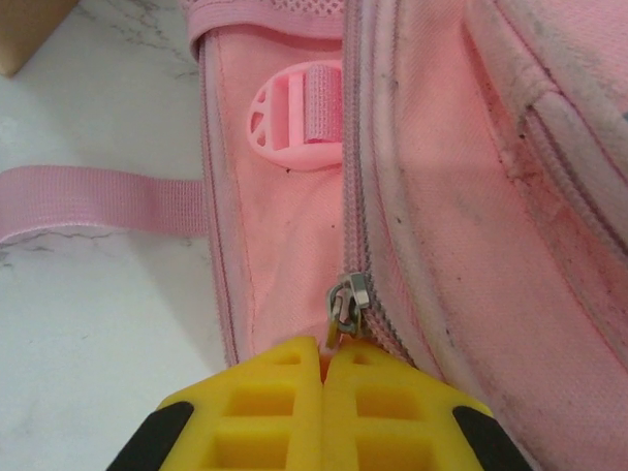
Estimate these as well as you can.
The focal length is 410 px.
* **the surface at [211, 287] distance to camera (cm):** 17.5
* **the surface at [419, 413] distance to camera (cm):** 6.4
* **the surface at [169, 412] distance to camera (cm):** 6.2
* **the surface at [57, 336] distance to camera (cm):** 15.7
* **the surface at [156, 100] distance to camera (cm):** 18.1
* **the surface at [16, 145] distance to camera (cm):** 16.4
